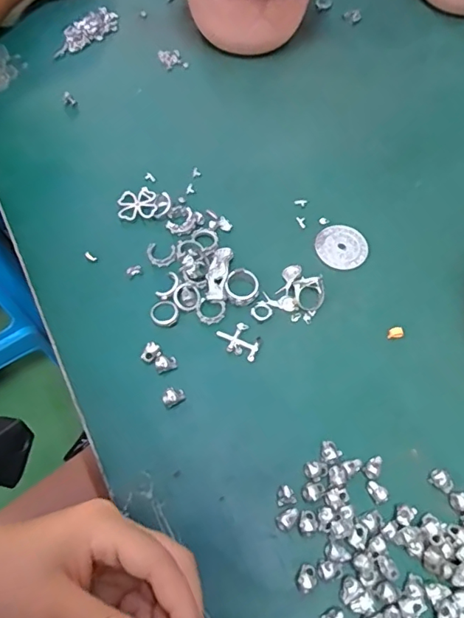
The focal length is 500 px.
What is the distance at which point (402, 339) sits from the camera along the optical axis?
1.234ft

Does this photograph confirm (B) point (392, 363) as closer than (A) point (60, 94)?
Yes

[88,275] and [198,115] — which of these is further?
[198,115]

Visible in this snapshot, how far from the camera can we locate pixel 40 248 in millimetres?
411

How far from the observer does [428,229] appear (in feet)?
1.42

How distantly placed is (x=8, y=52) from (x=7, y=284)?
0.43 m

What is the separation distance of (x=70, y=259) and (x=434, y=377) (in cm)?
29.3

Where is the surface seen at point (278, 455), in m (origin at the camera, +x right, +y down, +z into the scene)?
(0.031, 0.098, 0.336)

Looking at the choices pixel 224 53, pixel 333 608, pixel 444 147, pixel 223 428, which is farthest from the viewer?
pixel 224 53

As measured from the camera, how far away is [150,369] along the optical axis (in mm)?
362

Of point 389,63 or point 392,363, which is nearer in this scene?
point 392,363

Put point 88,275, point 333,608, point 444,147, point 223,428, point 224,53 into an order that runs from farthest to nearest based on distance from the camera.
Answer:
1. point 224,53
2. point 444,147
3. point 88,275
4. point 223,428
5. point 333,608

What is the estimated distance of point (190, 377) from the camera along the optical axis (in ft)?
1.19

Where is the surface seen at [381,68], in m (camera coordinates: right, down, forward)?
(0.155, -0.249, 0.518)

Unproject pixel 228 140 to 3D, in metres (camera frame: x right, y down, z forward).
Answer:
(-0.003, -0.157, 0.466)

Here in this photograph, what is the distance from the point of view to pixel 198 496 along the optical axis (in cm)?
32.5

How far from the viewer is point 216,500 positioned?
0.32m

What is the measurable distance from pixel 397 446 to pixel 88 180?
0.33 meters

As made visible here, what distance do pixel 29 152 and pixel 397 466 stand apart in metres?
0.41

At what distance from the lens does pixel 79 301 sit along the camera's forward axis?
387mm

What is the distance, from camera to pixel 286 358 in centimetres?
36.9

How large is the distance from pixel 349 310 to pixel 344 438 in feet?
0.33

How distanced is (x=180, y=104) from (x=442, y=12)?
322 mm
